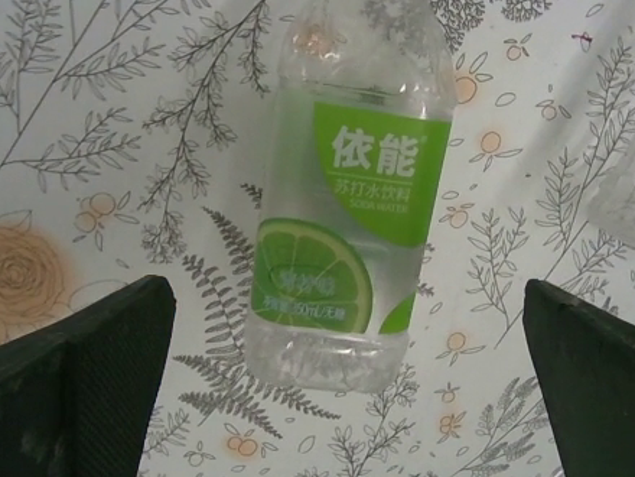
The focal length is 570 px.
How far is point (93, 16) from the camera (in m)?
0.206
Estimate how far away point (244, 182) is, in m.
0.226
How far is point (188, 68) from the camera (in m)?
0.213
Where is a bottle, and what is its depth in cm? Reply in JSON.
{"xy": [347, 188], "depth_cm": 17.2}
